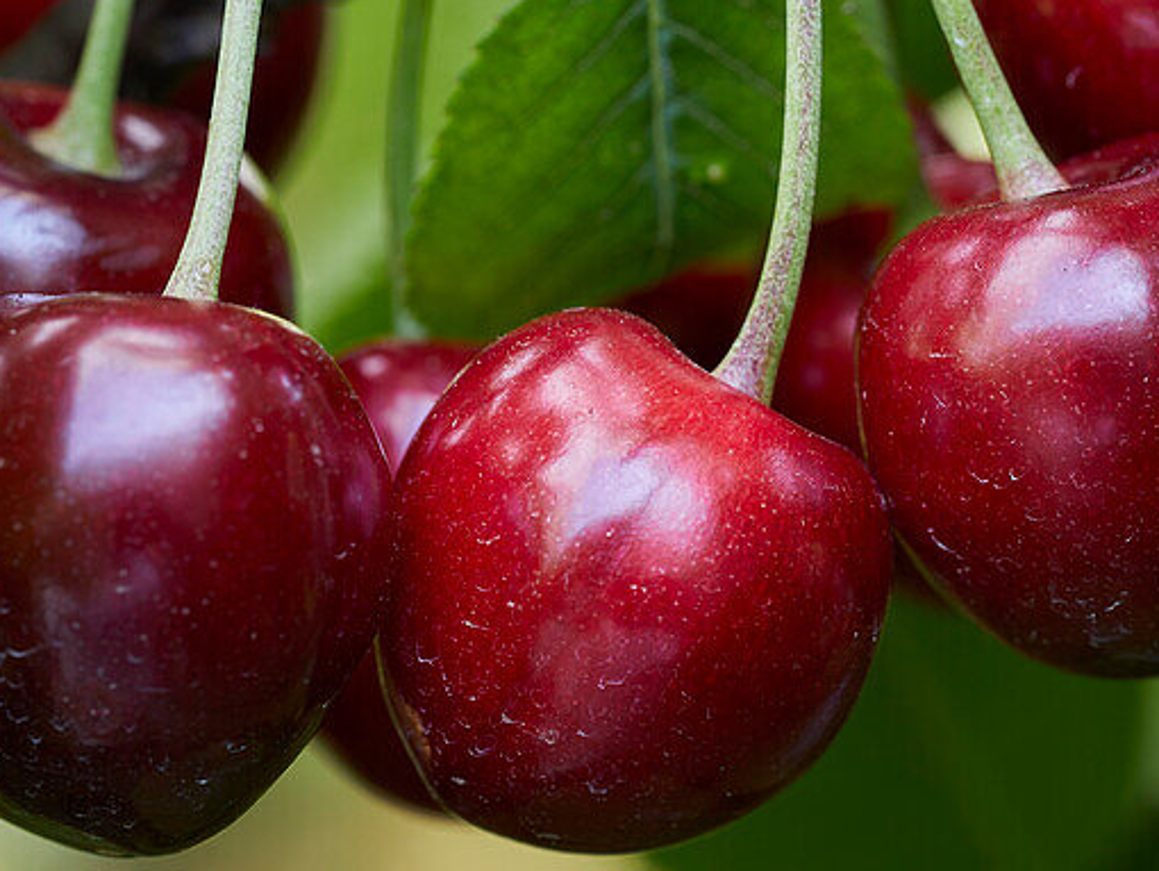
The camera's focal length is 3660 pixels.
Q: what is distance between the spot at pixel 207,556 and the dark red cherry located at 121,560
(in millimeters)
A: Roughly 4 millimetres.
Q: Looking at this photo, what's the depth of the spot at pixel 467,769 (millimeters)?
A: Roughly 164 millimetres.
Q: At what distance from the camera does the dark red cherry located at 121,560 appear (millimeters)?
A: Roughly 157 millimetres.
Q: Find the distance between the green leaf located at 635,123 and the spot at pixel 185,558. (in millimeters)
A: Roughly 44 millimetres.
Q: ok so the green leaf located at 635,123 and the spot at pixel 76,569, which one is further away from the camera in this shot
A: The green leaf located at 635,123.
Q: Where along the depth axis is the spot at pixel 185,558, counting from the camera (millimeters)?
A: Roughly 157 millimetres.
